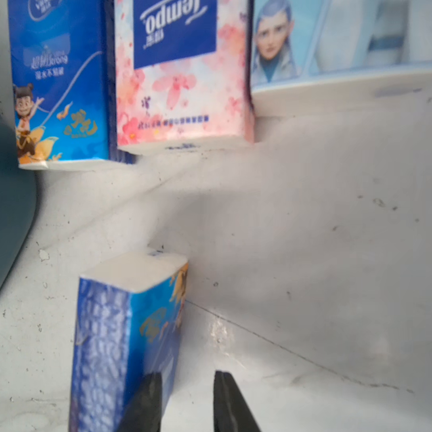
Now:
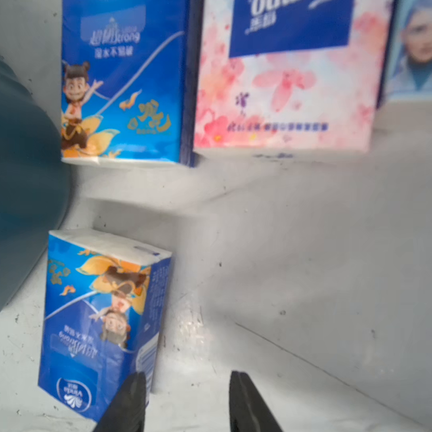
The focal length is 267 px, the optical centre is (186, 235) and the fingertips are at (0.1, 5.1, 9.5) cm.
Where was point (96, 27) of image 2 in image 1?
[34, 54]
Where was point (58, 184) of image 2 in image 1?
[23, 188]
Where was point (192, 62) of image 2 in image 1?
[112, 75]
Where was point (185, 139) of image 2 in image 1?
[114, 139]
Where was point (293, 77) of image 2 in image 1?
[180, 80]
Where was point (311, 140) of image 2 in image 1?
[198, 130]
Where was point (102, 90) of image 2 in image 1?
[43, 105]
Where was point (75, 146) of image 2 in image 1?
[27, 153]
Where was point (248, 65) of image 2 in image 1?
[148, 74]
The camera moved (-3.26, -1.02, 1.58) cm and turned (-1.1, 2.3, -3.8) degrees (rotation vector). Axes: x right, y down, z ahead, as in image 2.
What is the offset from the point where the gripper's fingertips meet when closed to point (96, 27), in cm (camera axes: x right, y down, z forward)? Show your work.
In image 1: (34, 54)
Lens distortion: small
Without the rotation = (34, 54) rotated by (1.1, -2.3, 3.8) degrees = (30, 32)
Parallax in x = 30 - 96 = -66 px
Pixels from centre = 30 - 186 = -156 px
Depth = (focal length * move right - pixels from centre * move ahead) / parallax = (267 * (-3.26) - (-156) * 1.58) / (-66) = (-870.42 - (-246.48)) / (-66) = -623.94 / (-66) = 9.5 cm
Right of the camera: about -3.2 cm
Down from the camera: about -6.9 cm
Offset = (right, down, depth) - fingertips = (-3.2, -6.9, 9.5) - (0.1, 5.1, 9.5) = (-3.3, -12.0, 0.0) cm
Between the fingers? no
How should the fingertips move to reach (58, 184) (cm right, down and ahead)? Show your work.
In image 1: (23, 188)
Lens distortion: small
Without the rotation = (23, 188) rotated by (1.1, -2.3, 3.8) degrees = (11, 170)
Parallax in x = 11 - 58 = -47 px
Pixels from centre = 11 - 186 = -175 px
Depth = (focal length * move right - pixels from centre * move ahead) / parallax = (267 * (-3.26) - (-175) * 1.58) / (-47) = (-870.42 - (-276.5)) / (-47) = -593.92 / (-47) = 12.6 cm
Right of the camera: about -6.0 cm
Down from the camera: about -2.2 cm
Offset = (right, down, depth) - fingertips = (-6.0, -2.2, 12.6) - (0.1, 5.1, 9.5) = (-6.1, -7.3, 3.1) cm
Between the fingers? no
